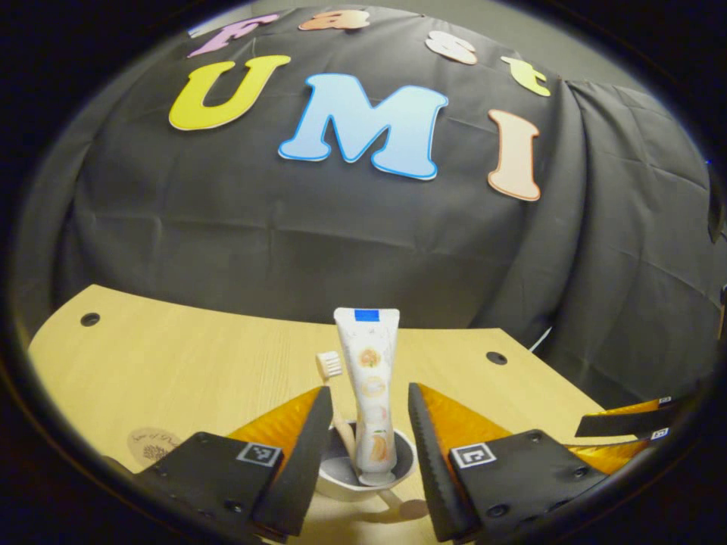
Tell me the distance from the viewpoint to the spot at (191, 241). In millimetres, please. A rough figure will do.
approx. 535 millimetres
Measure how far the wooden desktop at (207, 371) and the white toothpaste tube at (368, 378) are from each other. In millimetres, please. A rough figure will do.
approx. 283 millimetres
What's the range from the camera to the wooden desktop at (207, 371)? In millimetres, please. A rough figure will do.
approx. 288 millimetres
